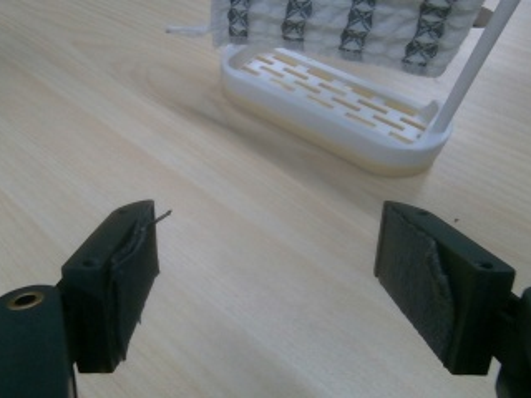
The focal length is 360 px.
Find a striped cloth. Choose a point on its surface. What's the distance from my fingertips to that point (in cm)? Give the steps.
Where the fingertips would meet: at (262, 220), depth ≈ 11.2 cm
Striped cloth: at (404, 35), depth ≈ 18.2 cm
Forward = object depth − fingertip depth = 18.2 − 11.2 = 7.0 cm
Right of the fingertips ≈ 7.8 cm
Down from the fingertips ≈ -9.0 cm
Total distance = √(forward² + right² + down²) = √(7.0² + 7.8² + (-9.0)²) = 13.8 cm
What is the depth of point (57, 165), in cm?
24.2
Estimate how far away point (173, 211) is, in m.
0.218
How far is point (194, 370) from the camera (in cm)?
16.5
